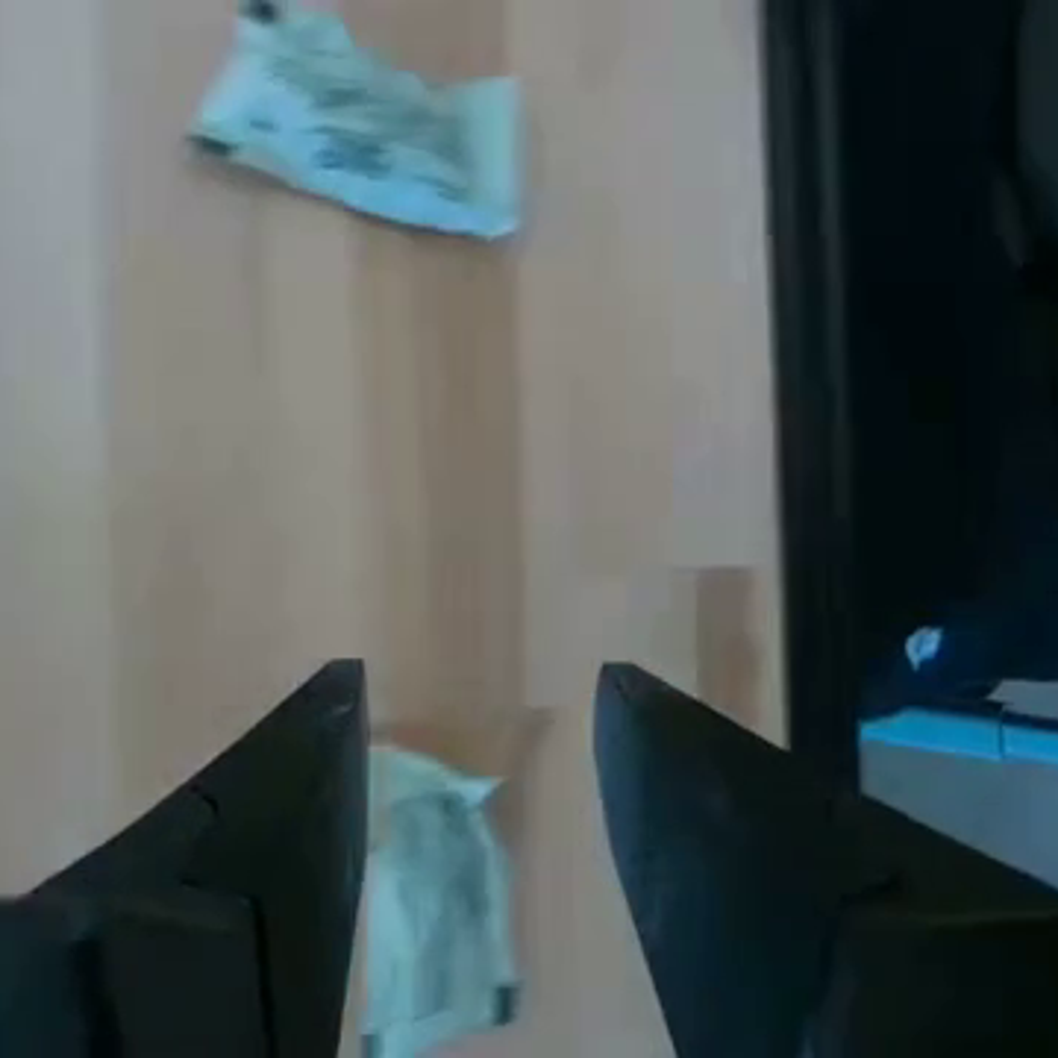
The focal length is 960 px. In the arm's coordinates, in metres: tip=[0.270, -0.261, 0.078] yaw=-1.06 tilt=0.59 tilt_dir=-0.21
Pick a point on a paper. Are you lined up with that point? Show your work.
Paper: pixel (395, 145)
Where the gripper would land: (306, 672)
Error right in the picture ≈ 0.012 m
Error up in the picture ≈ 0.095 m
Picture right, in the arm's axes = (cos(yaw), sin(yaw)) = (cos(-1.06), sin(-1.06)) = (0.489, -0.872)
Picture up, in the arm's axes = (-sin(yaw), cos(yaw)) = (0.872, 0.489)
Move = error right × picture right + error up × picture up = 0.012 × (0.489, -0.872) + 0.095 × (0.872, 0.489) = (0.089, 0.036) m
New position = tip + move = (0.270, -0.261) + (0.089, 0.036) = (0.359, -0.225) m
Length of the move = √(0.089² + 0.036²) = 0.096 m
Lined up (within 0.02 m)? 0.096 ≥ 0.02, so no
